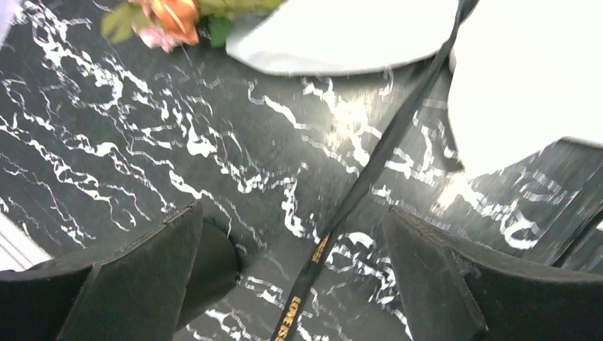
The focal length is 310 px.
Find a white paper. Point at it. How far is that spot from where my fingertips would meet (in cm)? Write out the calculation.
Where the fingertips would meet: pixel (291, 210), depth ≈ 14.9 cm
White paper: pixel (323, 37), depth ≈ 28.2 cm
Forward = object depth − fingertip depth = 28.2 − 14.9 = 13.3 cm
Right of the fingertips ≈ 2.7 cm
Down from the fingertips ≈ -14.3 cm
Distance = √(forward² + right² + down²) = √(13.3² + 2.7² + (-14.3)²) = 19.7 cm
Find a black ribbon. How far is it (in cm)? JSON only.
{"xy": [398, 126], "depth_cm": 32.1}
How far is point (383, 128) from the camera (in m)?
0.32
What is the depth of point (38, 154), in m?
0.43
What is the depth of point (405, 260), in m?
0.12
